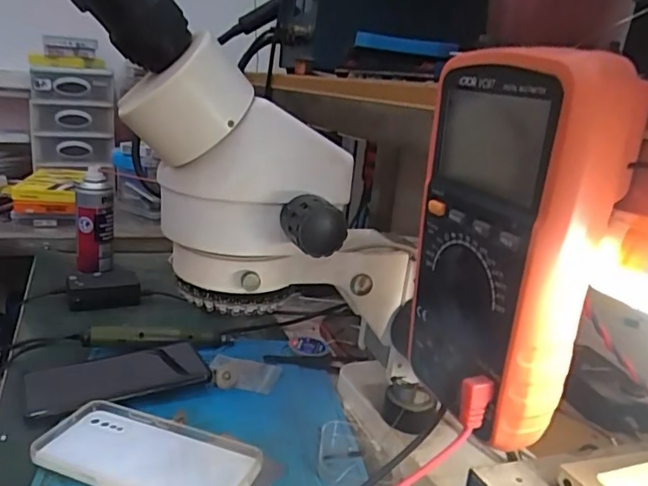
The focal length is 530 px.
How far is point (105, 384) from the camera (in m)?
0.509
